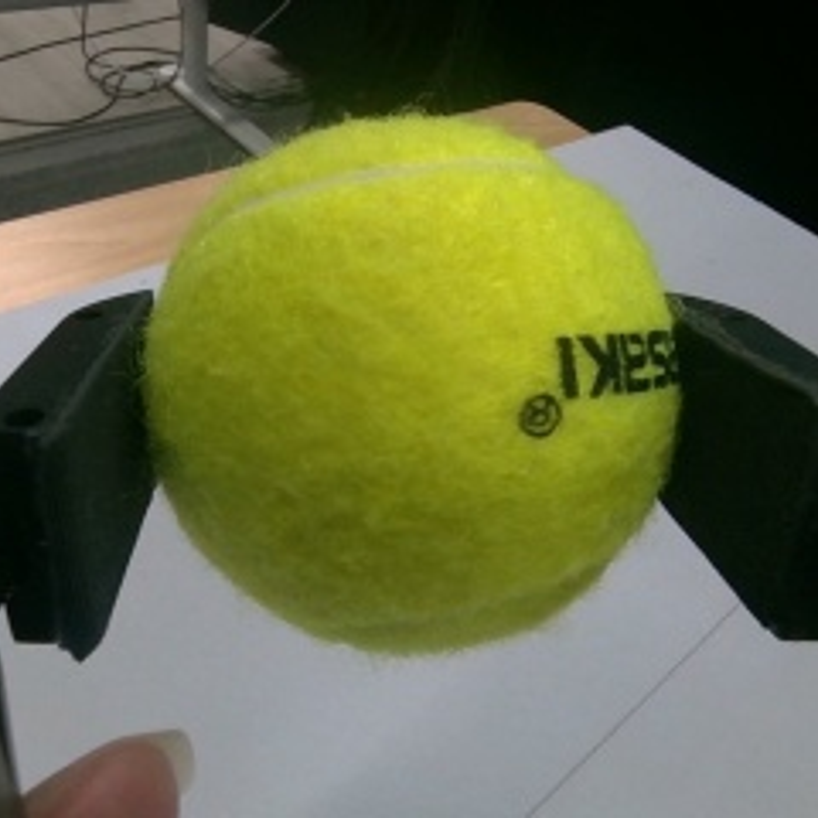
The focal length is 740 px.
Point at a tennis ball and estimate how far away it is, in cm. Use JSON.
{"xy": [410, 393], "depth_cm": 7.9}
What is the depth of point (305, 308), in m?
0.08
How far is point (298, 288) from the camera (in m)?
0.08
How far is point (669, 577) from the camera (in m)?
0.30
